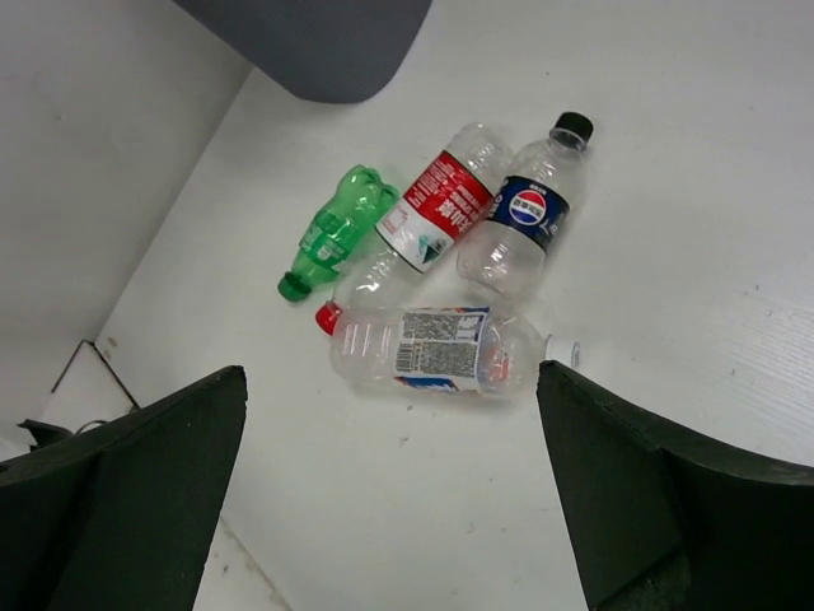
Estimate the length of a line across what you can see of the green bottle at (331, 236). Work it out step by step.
True span ≈ 15.9 cm
Opposite edges: (284, 297), (379, 176)
Apparent span = √((379 - 284)² + (297 - 176)²) = 154 px
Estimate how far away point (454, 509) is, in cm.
38.5
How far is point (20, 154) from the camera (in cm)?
61.3
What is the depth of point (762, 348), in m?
0.313
